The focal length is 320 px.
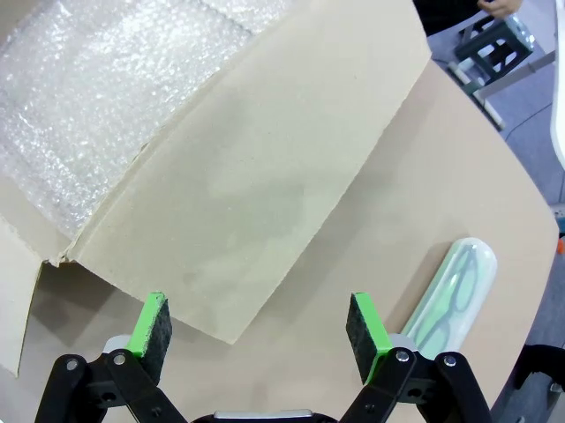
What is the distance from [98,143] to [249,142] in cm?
13.1

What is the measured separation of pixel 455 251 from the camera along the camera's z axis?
287mm

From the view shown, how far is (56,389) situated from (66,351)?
17.6cm

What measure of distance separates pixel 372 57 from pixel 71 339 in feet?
1.068

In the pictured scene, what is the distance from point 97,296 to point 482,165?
0.410 meters

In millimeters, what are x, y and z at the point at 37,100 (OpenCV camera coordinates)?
(-211, -101, 203)

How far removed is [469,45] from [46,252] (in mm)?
1973

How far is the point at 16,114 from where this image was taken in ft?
0.642

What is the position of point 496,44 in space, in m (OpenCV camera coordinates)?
(1.329, -1.081, 1.461)

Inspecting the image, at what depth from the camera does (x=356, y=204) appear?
0.894ft

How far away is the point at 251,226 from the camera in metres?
0.193

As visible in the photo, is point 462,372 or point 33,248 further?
point 33,248

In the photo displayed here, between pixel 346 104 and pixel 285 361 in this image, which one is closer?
pixel 346 104

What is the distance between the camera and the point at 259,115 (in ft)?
0.567

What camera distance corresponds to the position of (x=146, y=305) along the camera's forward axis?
4.82 inches

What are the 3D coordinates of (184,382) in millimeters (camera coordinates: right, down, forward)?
(-77, 129, 221)

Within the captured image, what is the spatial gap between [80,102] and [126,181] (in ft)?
0.465

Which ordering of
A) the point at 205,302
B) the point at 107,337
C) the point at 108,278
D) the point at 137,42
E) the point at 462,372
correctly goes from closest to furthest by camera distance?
the point at 462,372, the point at 108,278, the point at 205,302, the point at 107,337, the point at 137,42

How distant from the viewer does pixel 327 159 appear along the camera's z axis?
220 mm

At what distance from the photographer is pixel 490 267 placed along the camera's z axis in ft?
0.931

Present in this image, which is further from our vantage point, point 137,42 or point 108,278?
point 137,42

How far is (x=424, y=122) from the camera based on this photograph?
30.4cm

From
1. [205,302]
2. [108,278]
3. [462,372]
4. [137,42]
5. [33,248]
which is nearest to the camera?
[462,372]
